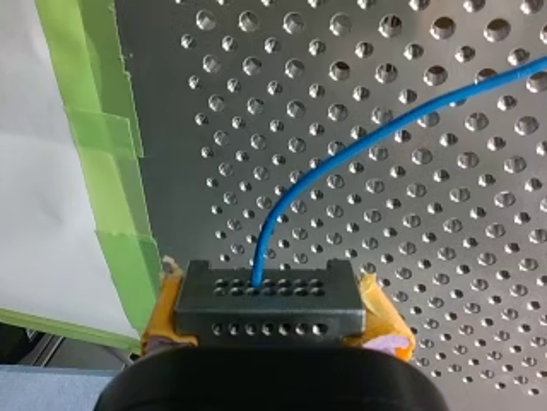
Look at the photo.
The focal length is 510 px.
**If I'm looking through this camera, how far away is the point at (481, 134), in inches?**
9.2 inches

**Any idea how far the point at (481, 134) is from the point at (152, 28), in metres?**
0.158 metres

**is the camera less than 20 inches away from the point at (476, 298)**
yes

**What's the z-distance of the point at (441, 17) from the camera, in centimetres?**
20.8 centimetres

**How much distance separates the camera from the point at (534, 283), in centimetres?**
27.9 centimetres

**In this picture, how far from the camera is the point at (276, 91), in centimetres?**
24.8 centimetres

